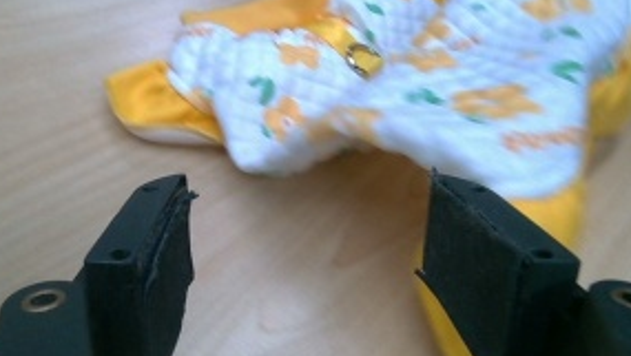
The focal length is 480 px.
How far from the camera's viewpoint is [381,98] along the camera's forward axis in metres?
0.179

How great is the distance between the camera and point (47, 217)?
18.3cm

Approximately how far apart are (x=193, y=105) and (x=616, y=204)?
0.707 feet

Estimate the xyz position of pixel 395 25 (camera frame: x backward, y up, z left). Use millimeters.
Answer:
(-292, 90, -46)

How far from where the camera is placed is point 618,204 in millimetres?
258

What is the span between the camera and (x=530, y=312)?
0.076 metres

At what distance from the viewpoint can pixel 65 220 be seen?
0.603 feet

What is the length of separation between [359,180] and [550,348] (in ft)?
0.516

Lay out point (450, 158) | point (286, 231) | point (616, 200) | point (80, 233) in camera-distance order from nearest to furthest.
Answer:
point (450, 158)
point (80, 233)
point (286, 231)
point (616, 200)

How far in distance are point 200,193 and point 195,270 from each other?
0.038 meters

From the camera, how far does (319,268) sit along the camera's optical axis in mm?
196

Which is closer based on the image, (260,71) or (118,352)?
(118,352)

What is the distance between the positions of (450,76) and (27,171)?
179 mm

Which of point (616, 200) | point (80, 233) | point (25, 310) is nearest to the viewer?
point (25, 310)

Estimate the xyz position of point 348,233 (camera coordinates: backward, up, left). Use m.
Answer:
(-0.210, -0.024, -0.014)

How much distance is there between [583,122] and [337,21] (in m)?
0.149

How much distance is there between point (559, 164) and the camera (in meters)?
0.148

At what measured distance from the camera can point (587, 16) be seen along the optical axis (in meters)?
0.216

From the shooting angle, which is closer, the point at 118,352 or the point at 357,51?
the point at 118,352

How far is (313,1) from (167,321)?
241mm

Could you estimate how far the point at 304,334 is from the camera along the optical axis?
0.176 metres

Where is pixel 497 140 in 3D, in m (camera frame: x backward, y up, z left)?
(-0.150, 0.011, -0.053)

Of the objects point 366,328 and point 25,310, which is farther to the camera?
point 366,328
